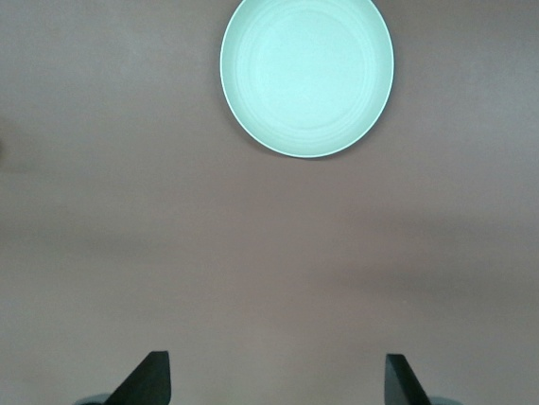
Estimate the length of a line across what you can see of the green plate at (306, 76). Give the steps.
Actual span ≈ 22.6 cm
Edges: (220, 79), (392, 79)
Span in pixels = 392 - 220 = 172 px
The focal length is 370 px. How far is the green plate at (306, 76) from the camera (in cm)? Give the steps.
Depth = focal length · actual span / span in pixels = 370 · 22.6 / 172 = 48.6 cm
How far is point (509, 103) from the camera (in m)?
0.51
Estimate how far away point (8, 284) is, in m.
0.58
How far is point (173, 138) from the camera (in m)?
0.52
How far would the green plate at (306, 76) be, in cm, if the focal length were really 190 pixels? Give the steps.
Depth = focal length · actual span / span in pixels = 190 · 22.6 / 172 = 25.0 cm
